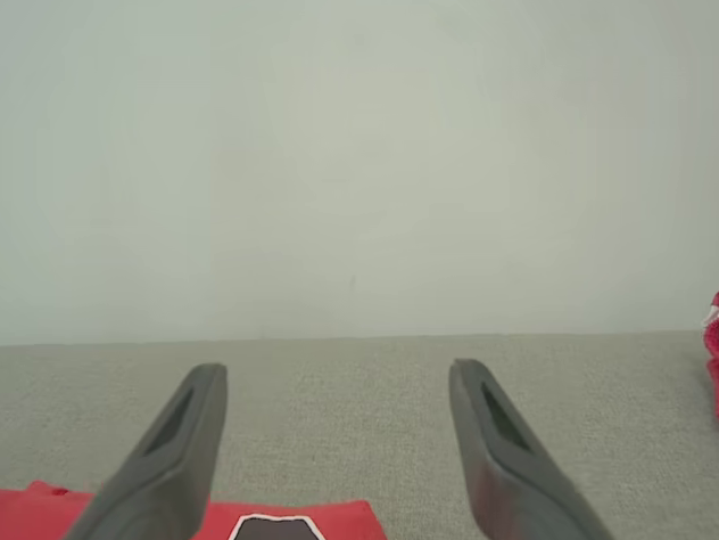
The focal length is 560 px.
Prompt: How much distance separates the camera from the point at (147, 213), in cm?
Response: 64.4 cm

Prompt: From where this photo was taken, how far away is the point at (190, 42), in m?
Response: 0.573 m

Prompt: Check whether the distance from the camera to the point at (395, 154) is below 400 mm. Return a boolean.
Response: False

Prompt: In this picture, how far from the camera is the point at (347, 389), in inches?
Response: 15.6 in

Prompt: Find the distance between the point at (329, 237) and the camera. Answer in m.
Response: 0.622 m

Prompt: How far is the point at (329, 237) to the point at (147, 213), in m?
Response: 0.212 m

